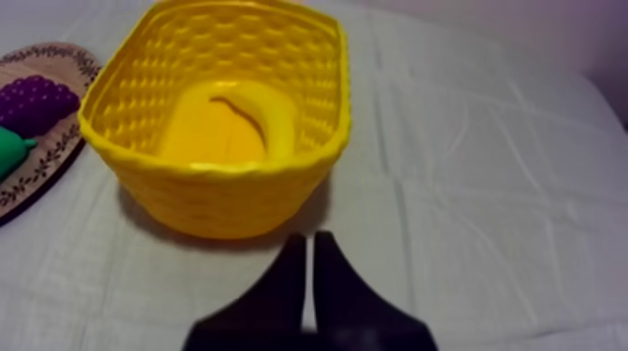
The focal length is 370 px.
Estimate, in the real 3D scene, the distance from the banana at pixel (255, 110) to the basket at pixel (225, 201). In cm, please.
17.8 centimetres
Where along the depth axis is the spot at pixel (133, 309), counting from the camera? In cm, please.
22.4 centimetres
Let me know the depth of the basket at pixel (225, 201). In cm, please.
20.8 centimetres
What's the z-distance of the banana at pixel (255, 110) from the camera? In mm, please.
365 millimetres
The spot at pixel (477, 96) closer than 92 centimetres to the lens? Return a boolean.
true
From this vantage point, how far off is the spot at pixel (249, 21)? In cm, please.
33.9 centimetres
